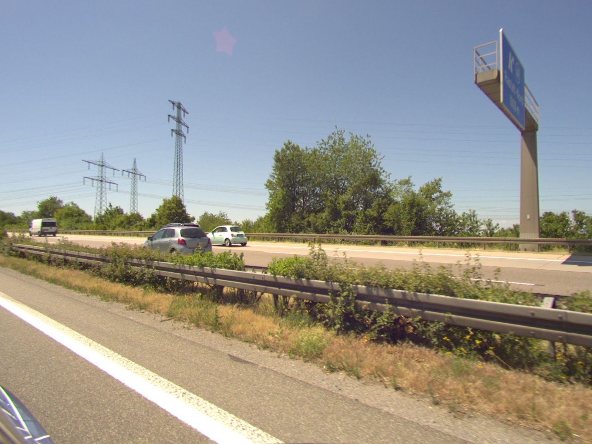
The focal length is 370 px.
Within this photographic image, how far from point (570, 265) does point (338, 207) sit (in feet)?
66.2

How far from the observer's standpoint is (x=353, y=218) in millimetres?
31358

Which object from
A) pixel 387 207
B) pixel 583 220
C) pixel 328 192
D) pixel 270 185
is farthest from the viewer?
pixel 270 185

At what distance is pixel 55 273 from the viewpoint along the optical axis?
36.6 ft

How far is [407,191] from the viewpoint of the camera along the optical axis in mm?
28012

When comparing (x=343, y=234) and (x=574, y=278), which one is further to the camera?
(x=343, y=234)

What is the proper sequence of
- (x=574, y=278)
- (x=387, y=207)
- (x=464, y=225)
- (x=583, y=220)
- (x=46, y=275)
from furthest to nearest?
(x=387, y=207), (x=464, y=225), (x=583, y=220), (x=46, y=275), (x=574, y=278)

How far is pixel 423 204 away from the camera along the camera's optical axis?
89.0 ft

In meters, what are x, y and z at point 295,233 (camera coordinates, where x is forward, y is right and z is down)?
(34.54, -0.04, 1.06)

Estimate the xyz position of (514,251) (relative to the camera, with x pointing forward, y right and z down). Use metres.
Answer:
(18.92, 11.40, 1.49)

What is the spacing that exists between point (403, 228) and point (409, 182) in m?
3.84

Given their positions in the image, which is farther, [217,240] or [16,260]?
[16,260]

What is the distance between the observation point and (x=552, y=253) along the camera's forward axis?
58.5 feet

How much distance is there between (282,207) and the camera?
35.2 meters

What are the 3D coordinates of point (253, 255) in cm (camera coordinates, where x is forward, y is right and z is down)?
(1378, -157, 120)

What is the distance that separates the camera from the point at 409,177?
29407mm

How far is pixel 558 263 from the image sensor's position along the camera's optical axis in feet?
44.5

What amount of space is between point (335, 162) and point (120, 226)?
40969 mm

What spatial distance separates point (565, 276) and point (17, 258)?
70.7 ft

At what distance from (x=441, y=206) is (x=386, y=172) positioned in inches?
306

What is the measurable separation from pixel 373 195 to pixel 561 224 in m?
13.2

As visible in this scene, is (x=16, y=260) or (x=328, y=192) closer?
(x=16, y=260)

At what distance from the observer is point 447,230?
2712 centimetres
